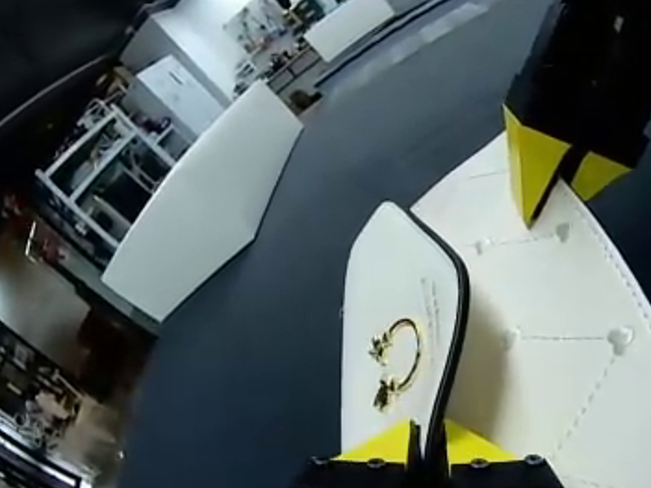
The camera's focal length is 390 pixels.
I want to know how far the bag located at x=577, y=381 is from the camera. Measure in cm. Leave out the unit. 8.4
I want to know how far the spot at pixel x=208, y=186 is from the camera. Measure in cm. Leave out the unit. 52.8
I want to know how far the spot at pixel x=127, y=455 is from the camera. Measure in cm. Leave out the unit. 47.8
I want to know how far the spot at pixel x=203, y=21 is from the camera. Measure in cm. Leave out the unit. 518.1
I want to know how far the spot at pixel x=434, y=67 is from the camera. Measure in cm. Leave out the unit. 53.5
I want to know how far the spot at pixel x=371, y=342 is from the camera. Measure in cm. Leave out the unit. 15.8
